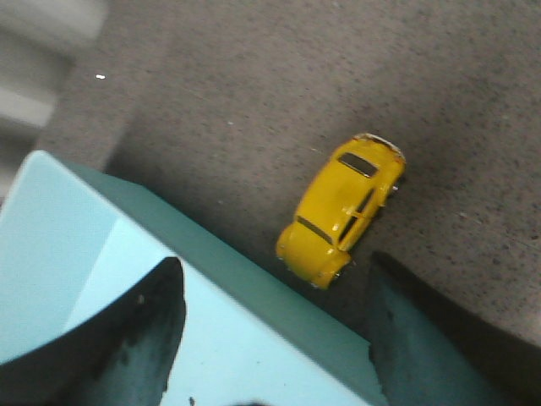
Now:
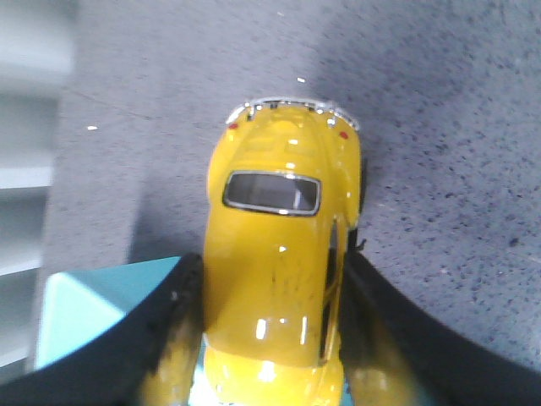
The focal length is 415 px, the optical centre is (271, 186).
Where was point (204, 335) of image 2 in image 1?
moved
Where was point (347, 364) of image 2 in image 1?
on the gripper
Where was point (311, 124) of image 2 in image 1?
moved
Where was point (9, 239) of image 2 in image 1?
out of view
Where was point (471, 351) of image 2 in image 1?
on the gripper
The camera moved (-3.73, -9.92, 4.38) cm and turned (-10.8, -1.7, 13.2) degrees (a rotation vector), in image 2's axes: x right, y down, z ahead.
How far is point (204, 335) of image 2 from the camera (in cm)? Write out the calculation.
Match in image 1: it moved, so can't triangulate
Depth: about 10.2 cm
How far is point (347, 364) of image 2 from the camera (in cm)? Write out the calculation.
Match in image 1: it moves with the camera, so can't triangulate
Depth: about 9.9 cm
